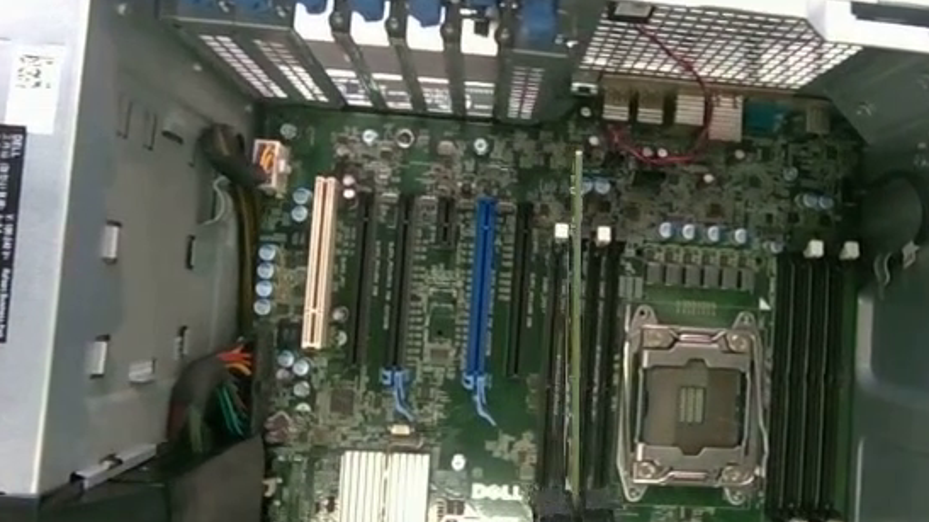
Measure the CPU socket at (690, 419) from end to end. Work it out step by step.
True size ≈ 8.2 cm
Edge pixels: (690, 329), (690, 485)
Apparent size = 485 - 329 = 156 px
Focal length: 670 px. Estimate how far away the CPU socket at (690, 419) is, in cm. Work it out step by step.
Distance from the camera = focal length × true size / apparent size = 670 × 8.2 / 156 = 35.2 cm
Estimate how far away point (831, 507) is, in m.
0.359
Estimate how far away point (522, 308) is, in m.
0.346
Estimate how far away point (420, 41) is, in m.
0.253
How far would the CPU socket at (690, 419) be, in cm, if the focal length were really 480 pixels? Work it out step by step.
Distance from the camera = focal length × true size / apparent size = 480 × 8.2 / 156 = 25.2 cm
